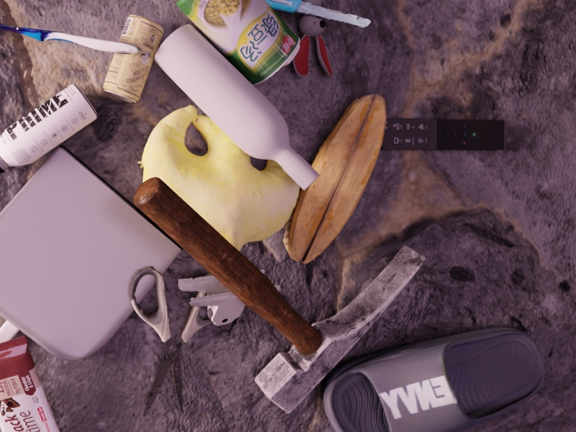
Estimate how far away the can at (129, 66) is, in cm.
63.8
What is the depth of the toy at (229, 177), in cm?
64.6
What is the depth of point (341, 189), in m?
0.659
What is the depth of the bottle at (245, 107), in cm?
62.7
